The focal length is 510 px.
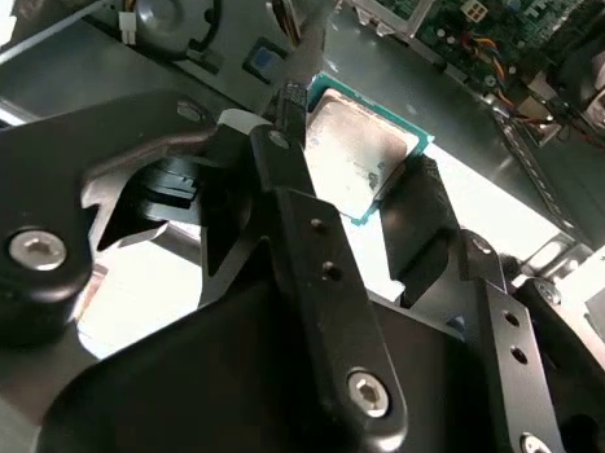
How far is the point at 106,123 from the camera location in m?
0.09

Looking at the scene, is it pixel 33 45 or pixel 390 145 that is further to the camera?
pixel 33 45

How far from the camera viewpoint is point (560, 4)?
0.30 metres

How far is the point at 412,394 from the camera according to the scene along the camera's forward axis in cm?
7.8

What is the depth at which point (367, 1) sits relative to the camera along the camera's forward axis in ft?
0.93

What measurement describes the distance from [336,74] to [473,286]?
0.12 meters

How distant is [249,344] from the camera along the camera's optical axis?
0.239 feet

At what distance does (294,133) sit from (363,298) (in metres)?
0.05

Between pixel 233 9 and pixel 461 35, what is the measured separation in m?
0.14

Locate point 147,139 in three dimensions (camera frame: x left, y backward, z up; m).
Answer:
(0.028, -0.094, 0.016)

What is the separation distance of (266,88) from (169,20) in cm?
7.7

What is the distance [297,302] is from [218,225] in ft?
0.14

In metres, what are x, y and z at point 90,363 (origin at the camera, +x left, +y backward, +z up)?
(0.028, -0.069, -0.018)

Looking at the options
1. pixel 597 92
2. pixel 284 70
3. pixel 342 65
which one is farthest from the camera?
pixel 284 70

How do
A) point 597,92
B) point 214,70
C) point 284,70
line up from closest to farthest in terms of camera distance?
point 597,92 < point 284,70 < point 214,70

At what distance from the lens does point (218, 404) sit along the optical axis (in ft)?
0.21

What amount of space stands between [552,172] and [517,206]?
7.9 centimetres

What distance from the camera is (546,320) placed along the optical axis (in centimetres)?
11.2

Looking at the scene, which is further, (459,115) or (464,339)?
(459,115)

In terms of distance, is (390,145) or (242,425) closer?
(242,425)

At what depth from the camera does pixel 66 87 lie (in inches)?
9.53

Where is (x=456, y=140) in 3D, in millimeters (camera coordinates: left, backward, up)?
(-71, -230, 39)

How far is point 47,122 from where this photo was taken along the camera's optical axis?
0.281 feet
